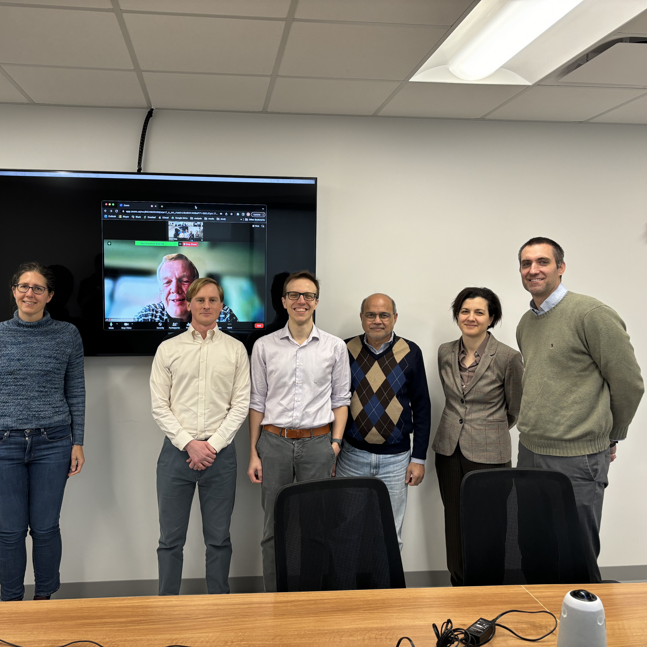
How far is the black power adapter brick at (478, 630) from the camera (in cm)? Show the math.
Opposite edges: (465, 630), (495, 630)
True size ≈ 7.3 cm
Size in pixels = 495 - 465 = 30 px
Focal length ≈ 510 px
Depth = focal length × true size / size in pixels = 510 × 7.3 / 30 = 124.1 cm
